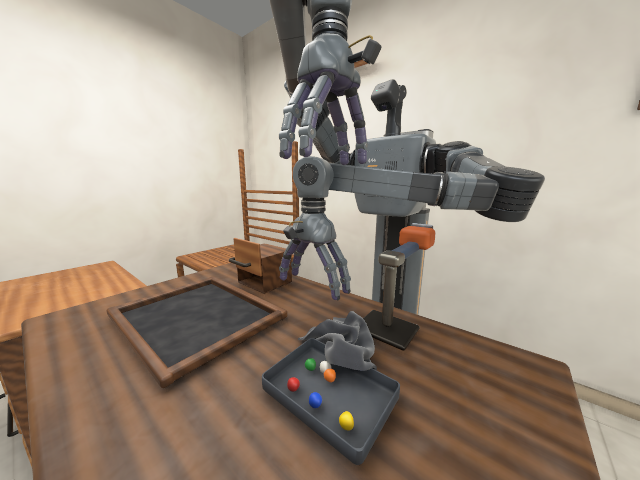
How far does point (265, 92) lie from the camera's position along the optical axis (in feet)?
7.88

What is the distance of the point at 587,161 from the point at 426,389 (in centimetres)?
146.6

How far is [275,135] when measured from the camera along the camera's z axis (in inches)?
95.40

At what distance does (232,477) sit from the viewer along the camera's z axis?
0.30 m

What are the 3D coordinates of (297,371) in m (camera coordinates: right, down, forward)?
(-0.043, 0.252, 0.462)

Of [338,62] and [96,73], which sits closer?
[338,62]

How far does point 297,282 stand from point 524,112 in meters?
1.47

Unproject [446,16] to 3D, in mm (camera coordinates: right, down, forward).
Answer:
(733, -1295, 1396)

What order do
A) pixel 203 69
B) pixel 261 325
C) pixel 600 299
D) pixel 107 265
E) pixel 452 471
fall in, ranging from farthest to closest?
pixel 203 69
pixel 107 265
pixel 600 299
pixel 261 325
pixel 452 471

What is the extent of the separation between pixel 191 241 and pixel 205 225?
0.681 ft

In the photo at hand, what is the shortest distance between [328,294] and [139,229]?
1991 mm

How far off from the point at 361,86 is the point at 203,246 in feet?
6.70

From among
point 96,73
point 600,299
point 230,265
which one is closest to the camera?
point 230,265

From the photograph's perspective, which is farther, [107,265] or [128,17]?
[128,17]

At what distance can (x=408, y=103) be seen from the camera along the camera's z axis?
1.60 m

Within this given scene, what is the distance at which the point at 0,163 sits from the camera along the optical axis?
1.43 m

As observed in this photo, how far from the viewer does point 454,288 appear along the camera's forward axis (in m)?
1.63

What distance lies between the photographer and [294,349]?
1.737ft

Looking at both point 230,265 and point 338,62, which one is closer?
point 338,62

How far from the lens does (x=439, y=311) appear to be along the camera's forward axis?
5.647 ft

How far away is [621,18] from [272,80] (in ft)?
7.37

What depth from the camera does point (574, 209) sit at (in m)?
1.21

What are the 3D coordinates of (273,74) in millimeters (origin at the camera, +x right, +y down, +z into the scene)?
(-443, -1577, 2296)
